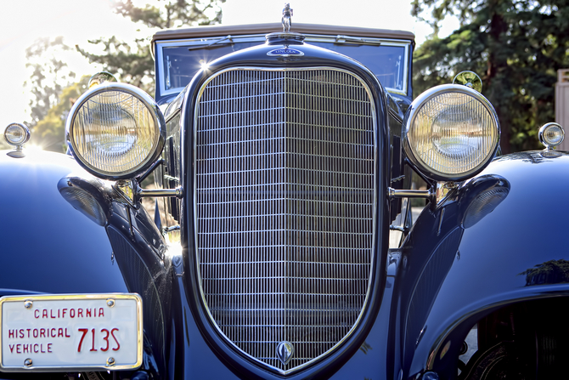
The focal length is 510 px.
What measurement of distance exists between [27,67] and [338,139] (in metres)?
53.0

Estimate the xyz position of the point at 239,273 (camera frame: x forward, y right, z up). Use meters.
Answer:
(1.78, -0.15, -0.29)

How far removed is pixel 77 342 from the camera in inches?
58.6

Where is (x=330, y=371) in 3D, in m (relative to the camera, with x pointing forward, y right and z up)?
(1.62, 0.15, -0.57)

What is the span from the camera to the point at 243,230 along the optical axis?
180 centimetres

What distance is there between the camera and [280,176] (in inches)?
69.9

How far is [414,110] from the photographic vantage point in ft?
6.00

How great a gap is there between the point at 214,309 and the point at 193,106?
723 millimetres

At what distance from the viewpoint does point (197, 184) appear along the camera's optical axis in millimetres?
1854

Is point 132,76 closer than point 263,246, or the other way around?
point 263,246

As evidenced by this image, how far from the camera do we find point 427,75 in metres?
13.9

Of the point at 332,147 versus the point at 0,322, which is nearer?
the point at 0,322

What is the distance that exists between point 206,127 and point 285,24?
1.88 feet

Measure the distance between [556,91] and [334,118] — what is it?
12.2m

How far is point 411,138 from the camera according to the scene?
1838 millimetres

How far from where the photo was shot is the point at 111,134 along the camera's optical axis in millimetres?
1802

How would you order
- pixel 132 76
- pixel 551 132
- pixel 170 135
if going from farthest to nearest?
pixel 132 76 → pixel 170 135 → pixel 551 132

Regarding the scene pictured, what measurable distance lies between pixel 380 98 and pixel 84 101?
1.04 m

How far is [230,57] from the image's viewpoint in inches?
73.6

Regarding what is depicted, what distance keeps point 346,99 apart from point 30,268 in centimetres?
118

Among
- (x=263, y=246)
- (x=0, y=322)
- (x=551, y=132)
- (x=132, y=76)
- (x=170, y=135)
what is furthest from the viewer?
(x=132, y=76)

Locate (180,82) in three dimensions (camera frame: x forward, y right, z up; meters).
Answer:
(3.62, -0.73, 0.76)

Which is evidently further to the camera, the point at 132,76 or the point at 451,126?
the point at 132,76
